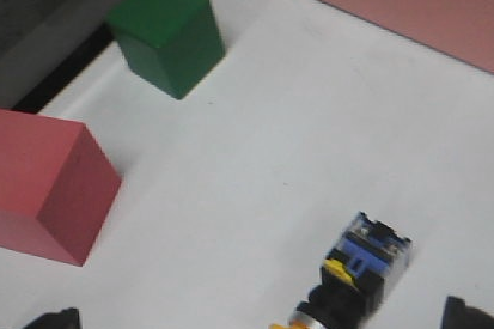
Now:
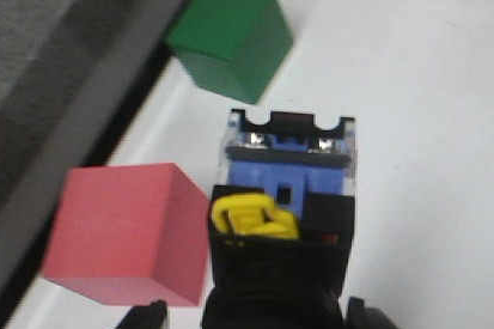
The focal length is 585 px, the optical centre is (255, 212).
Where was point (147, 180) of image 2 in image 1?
[57, 132]
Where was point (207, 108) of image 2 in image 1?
[135, 92]
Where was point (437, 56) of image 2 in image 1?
[339, 94]
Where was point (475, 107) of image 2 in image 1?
[359, 142]
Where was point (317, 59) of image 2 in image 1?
[241, 72]
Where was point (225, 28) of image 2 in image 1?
[163, 21]
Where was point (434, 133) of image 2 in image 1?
[321, 156]
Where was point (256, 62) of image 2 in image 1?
[185, 59]
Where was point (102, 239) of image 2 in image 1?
[0, 175]
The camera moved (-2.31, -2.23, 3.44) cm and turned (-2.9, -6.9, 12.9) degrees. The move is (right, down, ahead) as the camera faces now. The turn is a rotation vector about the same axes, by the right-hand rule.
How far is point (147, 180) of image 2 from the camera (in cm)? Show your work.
Same point in image 1: (57, 132)
Lens distortion: small
Corrected for the turn = (57, 132) rotated by (2.9, 6.9, -12.9) degrees = (116, 142)
Parallax in y = 142 - 180 = -38 px
Pixels from centre = 142 - 212 = -70 px
Depth = (focal length × move down - pixels from centre × move ahead) / parallax = (585 × (-2.23) - (-70) × 3.44) / (-38) = (-1304.55 - (-240.8)) / (-38) = -1063.75 / (-38) = 28.0 cm
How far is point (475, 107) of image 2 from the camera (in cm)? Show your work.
Same point in image 1: (359, 142)
Lens distortion: small
Corrected for the turn = (359, 142) rotated by (2.9, 6.9, -12.9) degrees = (412, 79)
Parallax in x = 412 - 475 = -63 px
Pixels from centre = 412 - 255 = 157 px
Depth = (focal length × move right - pixels from centre × move ahead) / parallax = (585 × (-2.31) - 157 × 3.44) / (-63) = (-1351.35 - 540.08) / (-63) = -1891.43 / (-63) = 30.0 cm
